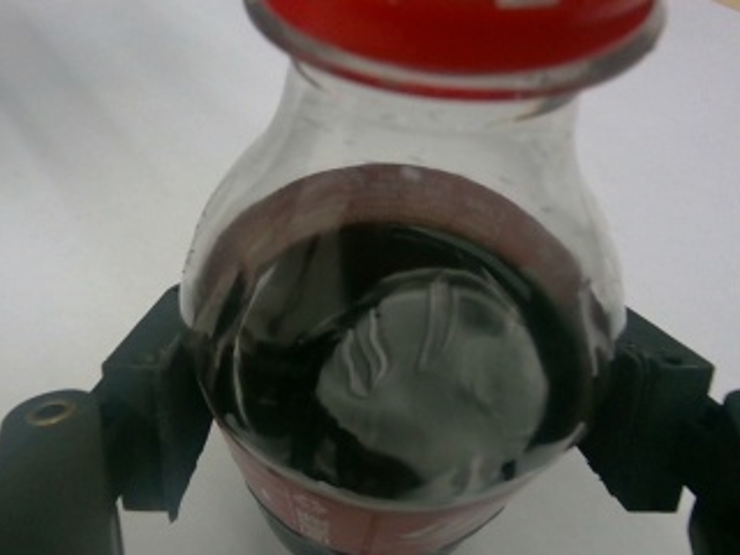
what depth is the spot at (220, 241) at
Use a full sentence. The depth of the spot at (220, 241) is 7.5 cm.
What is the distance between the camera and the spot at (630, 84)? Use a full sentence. Along the camera's viewing axis, the spot at (630, 84) is 29.2 cm out.
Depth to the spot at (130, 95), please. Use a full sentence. Along the camera's viewing axis, the spot at (130, 95) is 25.5 cm out.
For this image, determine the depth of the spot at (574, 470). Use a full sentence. From the viewpoint of this photo, the spot at (574, 470) is 16.3 cm away.
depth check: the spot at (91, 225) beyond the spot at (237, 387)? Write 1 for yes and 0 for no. 1
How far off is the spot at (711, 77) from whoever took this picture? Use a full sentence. The depth at the spot at (711, 77) is 30.1 cm.
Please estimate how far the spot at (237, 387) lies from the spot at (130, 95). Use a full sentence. In the real scene, the spot at (237, 387) and the spot at (130, 95) are separated by 24.1 cm, point to point.
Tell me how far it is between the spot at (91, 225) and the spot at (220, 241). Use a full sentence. The direct distance between the spot at (91, 225) and the spot at (220, 241) works out to 16.0 cm.
